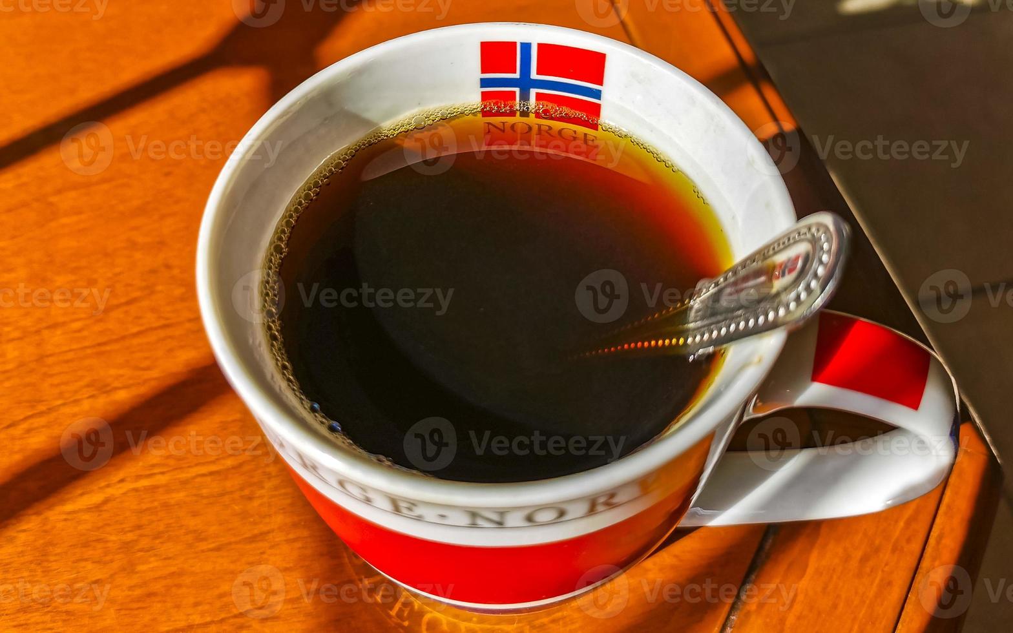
The black coffee: how wide in centimetres?
8.1 cm
Looking at the picture, what's the actual width of the cup rim in centimetres?
7.2 cm
Is the breadth of the cup handle at 848,467 smaller than 5 cm?
yep
How much distance separates the camera from the cup handle at 848,467 in centimetres?
19.0 cm
Please give distance of the black coffee at 488,292 from the cup rim at 464,488. (in centimetres)
6.9 cm
